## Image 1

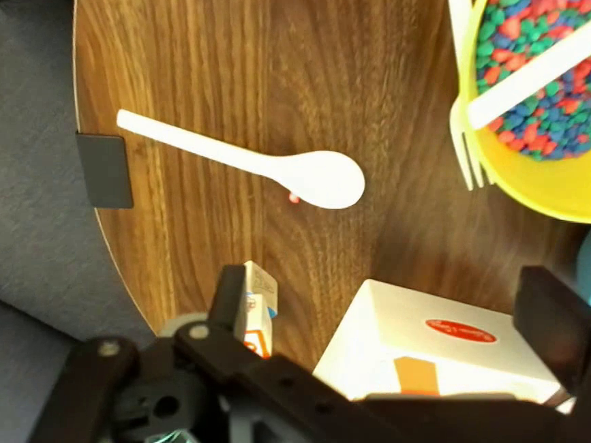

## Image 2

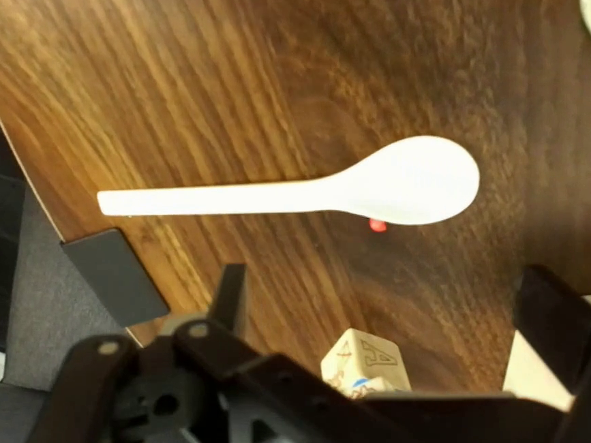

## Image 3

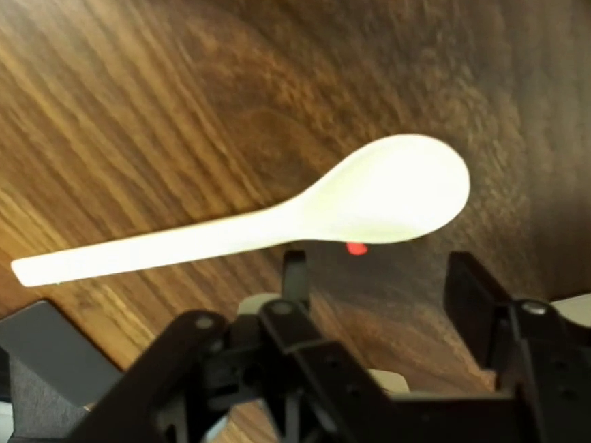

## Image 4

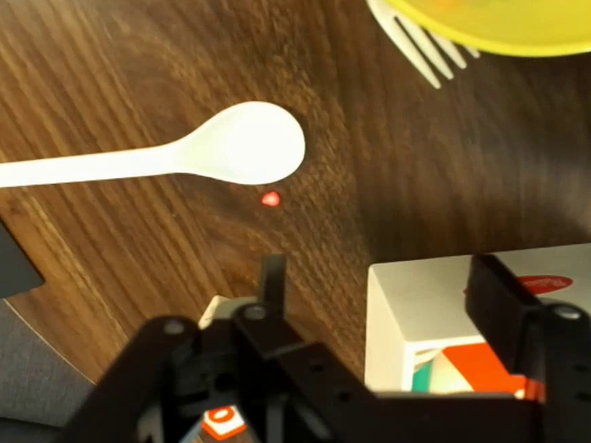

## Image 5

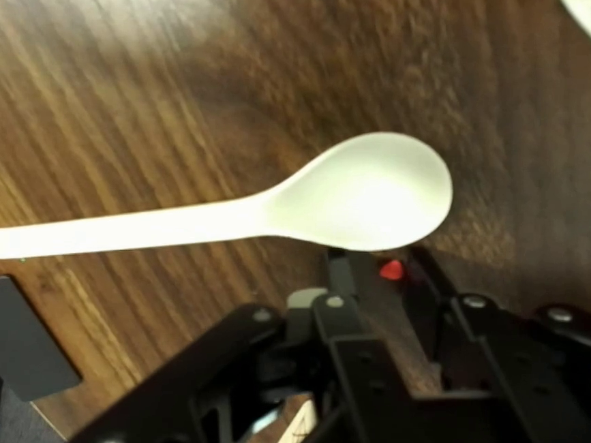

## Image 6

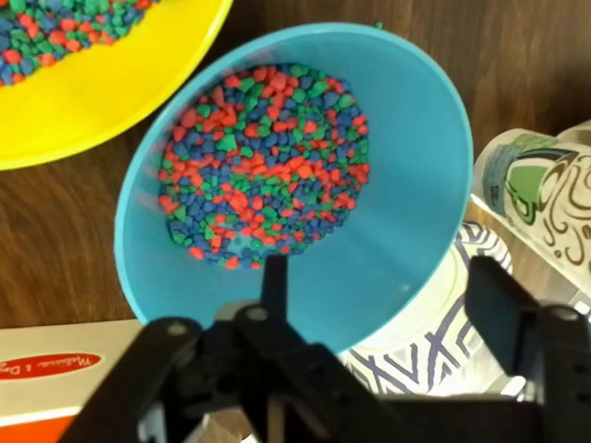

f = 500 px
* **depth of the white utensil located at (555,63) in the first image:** 188 mm
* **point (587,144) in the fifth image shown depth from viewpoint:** 157 mm
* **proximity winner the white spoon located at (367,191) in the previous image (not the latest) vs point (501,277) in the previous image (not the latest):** the white spoon located at (367,191) in the previous image (not the latest)
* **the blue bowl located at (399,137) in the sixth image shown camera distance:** 273 mm
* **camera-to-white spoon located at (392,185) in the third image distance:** 153 mm
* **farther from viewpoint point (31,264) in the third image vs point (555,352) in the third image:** point (31,264) in the third image
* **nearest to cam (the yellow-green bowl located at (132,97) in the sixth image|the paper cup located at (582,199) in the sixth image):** the yellow-green bowl
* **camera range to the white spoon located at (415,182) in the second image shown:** 191 mm
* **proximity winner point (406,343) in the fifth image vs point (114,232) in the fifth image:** point (114,232) in the fifth image
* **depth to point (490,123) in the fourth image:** 238 mm
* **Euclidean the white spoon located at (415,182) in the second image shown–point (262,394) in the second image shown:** 125 mm
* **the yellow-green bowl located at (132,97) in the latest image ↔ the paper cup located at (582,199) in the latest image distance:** 233 mm
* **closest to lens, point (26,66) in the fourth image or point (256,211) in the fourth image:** point (26,66) in the fourth image
